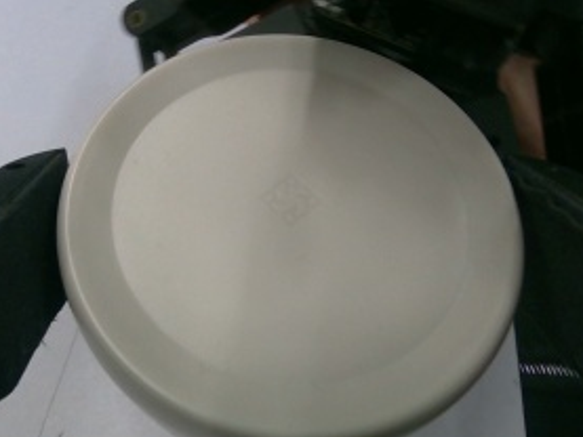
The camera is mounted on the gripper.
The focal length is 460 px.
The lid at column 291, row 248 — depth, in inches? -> It's roughly 3.2 in from the lens.
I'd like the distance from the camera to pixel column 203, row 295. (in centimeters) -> Pixel column 203, row 295 sits about 7.5 cm away.
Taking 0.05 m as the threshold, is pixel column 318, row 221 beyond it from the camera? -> Yes
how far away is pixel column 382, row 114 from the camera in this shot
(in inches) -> It's 3.8 in away.
